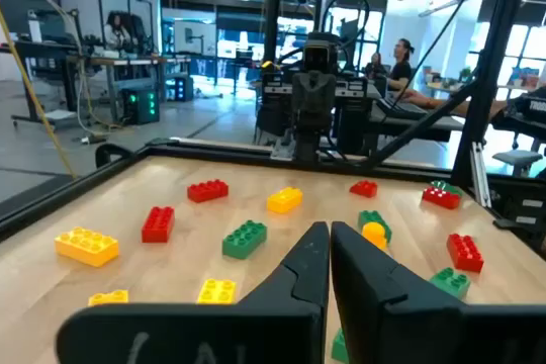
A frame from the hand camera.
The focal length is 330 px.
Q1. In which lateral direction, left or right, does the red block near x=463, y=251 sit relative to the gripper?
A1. Right for the red block near x=463, y=251.

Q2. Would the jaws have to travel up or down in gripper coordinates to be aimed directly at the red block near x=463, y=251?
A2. In the gripper frame, pointing straight at the red block near x=463, y=251 requires the gripper to move down.

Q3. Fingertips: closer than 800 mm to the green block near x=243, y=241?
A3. yes

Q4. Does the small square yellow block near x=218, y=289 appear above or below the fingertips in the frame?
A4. The small square yellow block near x=218, y=289 appears below the fingertips in the frame.

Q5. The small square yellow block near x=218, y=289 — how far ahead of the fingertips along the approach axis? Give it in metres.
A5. About 0.174 m.

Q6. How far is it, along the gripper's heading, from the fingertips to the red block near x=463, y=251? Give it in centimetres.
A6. Roughly 29.2 cm.

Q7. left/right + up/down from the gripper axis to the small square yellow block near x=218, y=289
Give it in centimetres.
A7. Shift 9.1 cm left and 15.4 cm down.

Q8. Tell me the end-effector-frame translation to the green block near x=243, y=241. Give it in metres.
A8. It's 0.083 m left, 0.156 m down and 0.274 m forward.

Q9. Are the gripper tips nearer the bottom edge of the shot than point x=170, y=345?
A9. No.

